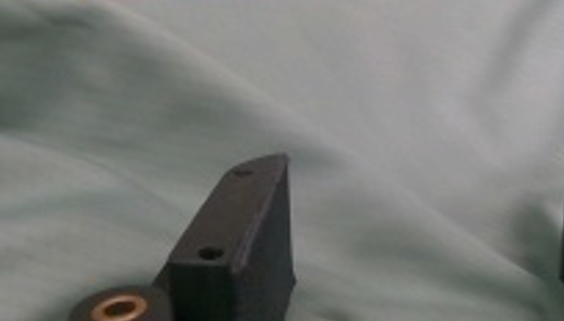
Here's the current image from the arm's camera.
Seen from the camera, which is farther off, the spot at pixel (181, 283) or the shirt located at (402, 70)? Answer in a sentence.
The farther one is the shirt located at (402, 70).
How much further from the camera does the spot at pixel (449, 34) appear to be than the spot at pixel (435, 272)? Tell me briefly.
0.041 m.
From where the camera stands, is the spot at pixel (283, 51) or the spot at pixel (523, 291) closer? Tell me briefly.
The spot at pixel (523, 291), I think.
